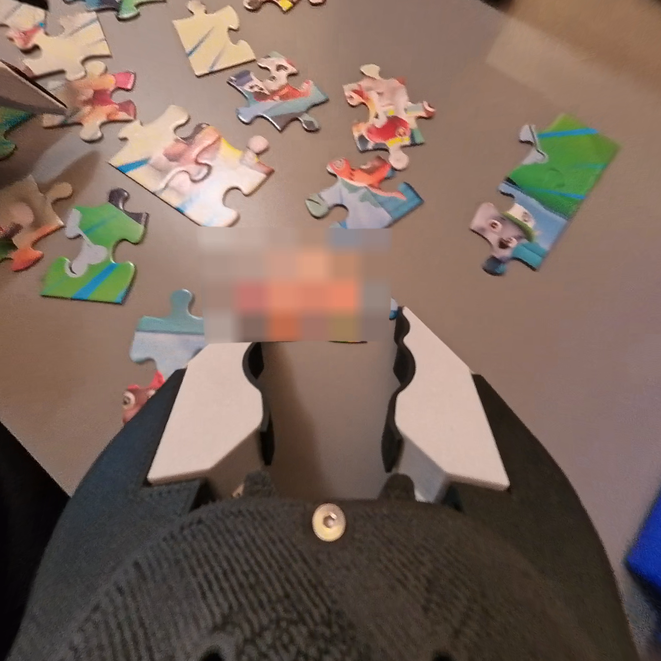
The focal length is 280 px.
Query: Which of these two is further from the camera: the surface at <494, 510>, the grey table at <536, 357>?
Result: the grey table at <536, 357>
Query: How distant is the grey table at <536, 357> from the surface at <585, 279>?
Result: about 5.9 cm
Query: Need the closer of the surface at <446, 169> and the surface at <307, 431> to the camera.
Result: the surface at <307, 431>
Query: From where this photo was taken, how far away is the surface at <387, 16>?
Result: about 21.1 cm
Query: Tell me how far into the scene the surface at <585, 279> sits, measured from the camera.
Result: about 16.1 cm
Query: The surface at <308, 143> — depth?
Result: about 18.3 cm
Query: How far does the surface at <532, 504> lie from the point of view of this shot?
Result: about 5.6 cm
